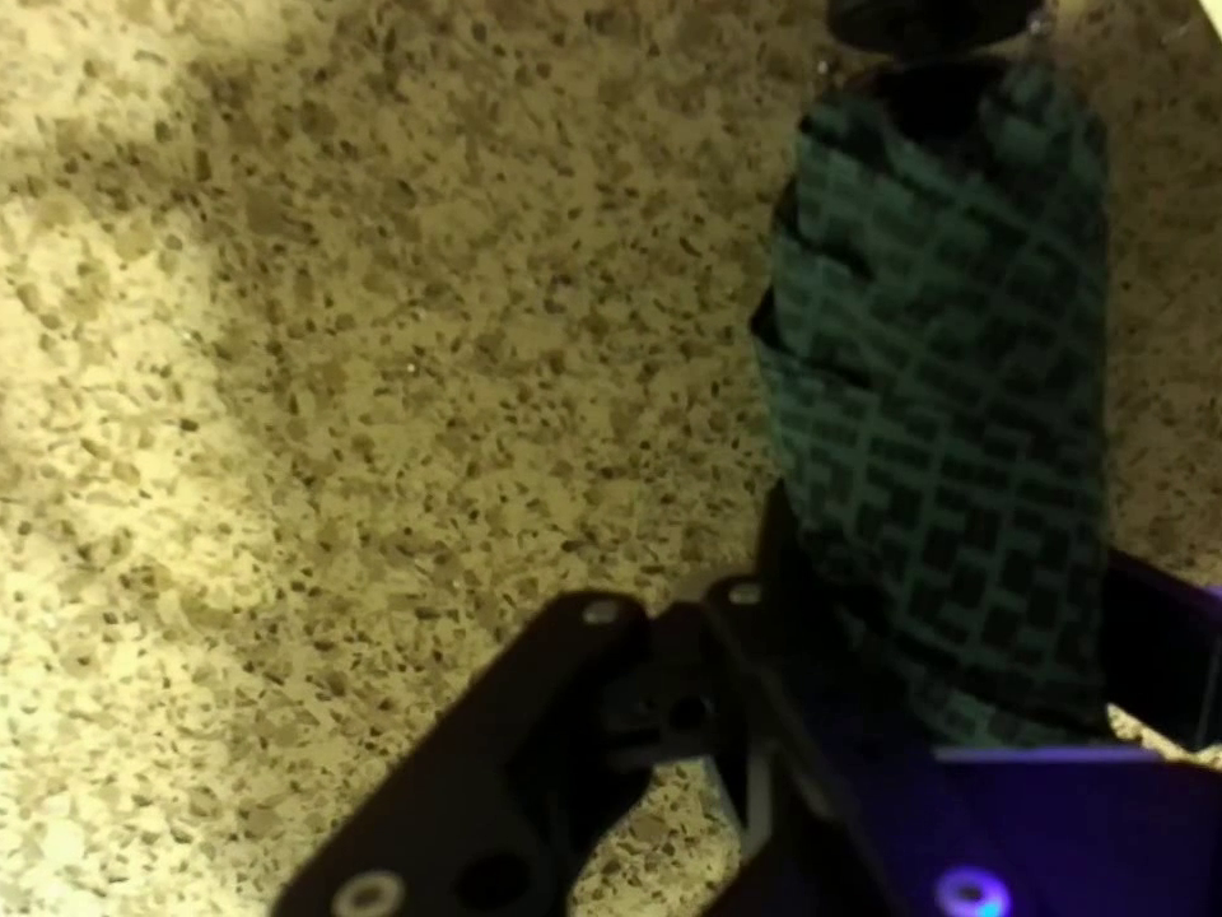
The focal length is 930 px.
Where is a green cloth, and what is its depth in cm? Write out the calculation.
Position in the image: (929, 316)
Edge pixels: (771, 404), (1102, 402)
Apparent span = sqrt((1102 - 771)**2 + (404 - 402)**2) = 331 px
Actual span ~ 4.7 cm
Depth = focal length * actual span / apparent span = 930 * 4.7 / 331 = 13.2 cm
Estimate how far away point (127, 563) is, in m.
0.180
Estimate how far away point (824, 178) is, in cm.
12.8
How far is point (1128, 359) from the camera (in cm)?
19.3
